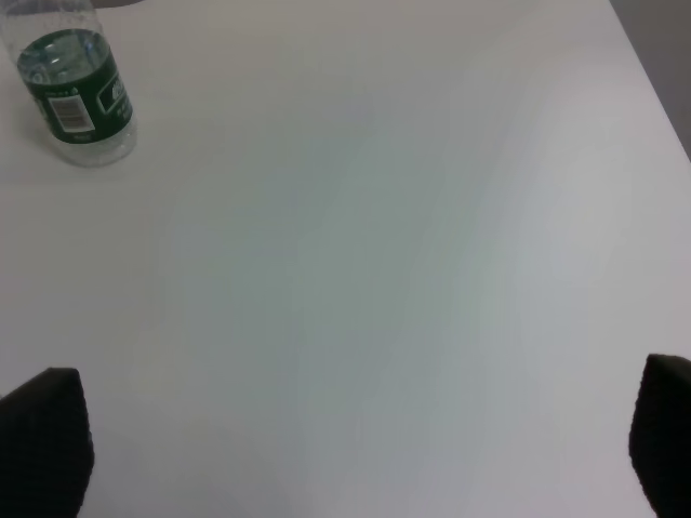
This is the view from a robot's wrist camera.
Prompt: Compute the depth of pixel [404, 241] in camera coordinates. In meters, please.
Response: 0.403 metres

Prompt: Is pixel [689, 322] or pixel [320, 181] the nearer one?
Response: pixel [689, 322]

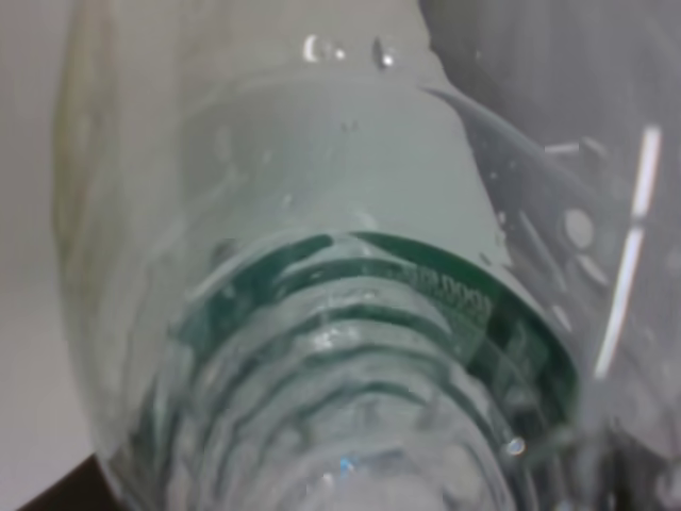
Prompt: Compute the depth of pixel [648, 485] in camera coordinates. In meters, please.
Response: 0.092 metres

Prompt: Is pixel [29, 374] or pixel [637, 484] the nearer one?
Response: pixel [637, 484]

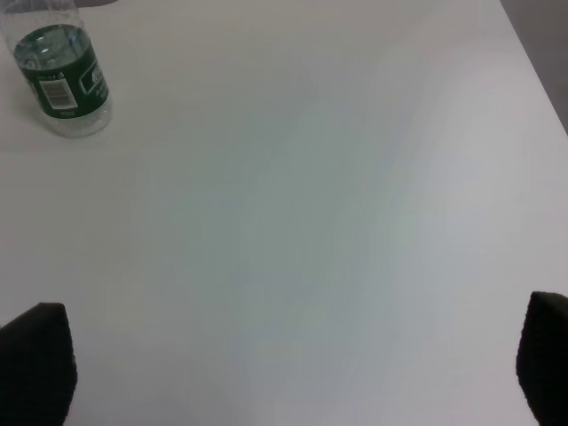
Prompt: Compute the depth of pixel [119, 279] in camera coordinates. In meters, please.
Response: 0.365 metres

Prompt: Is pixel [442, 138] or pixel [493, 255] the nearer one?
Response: pixel [493, 255]

